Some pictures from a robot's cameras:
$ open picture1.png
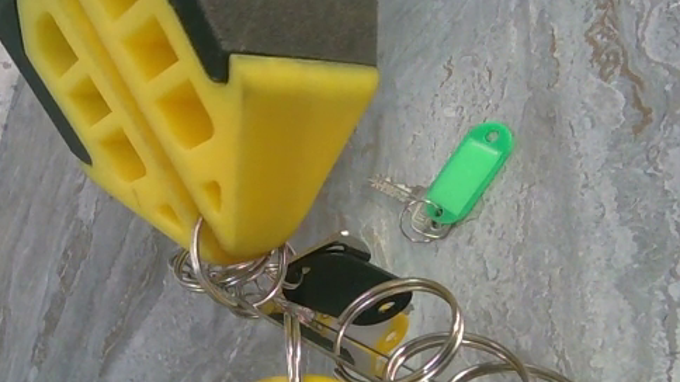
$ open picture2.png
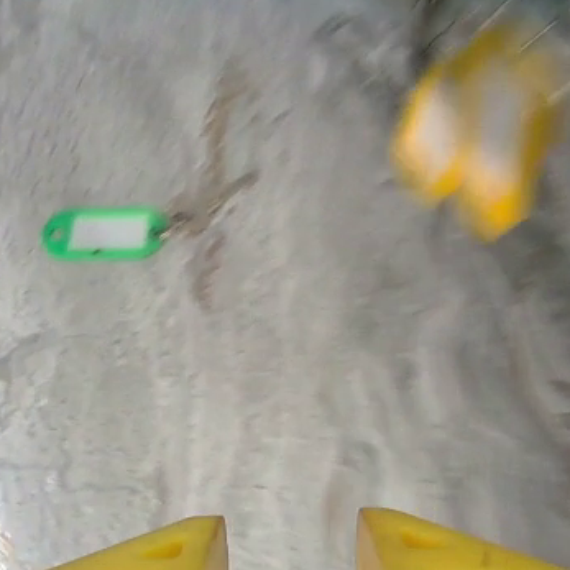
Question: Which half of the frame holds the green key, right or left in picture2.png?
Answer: Left.

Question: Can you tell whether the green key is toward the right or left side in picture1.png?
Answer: Right.

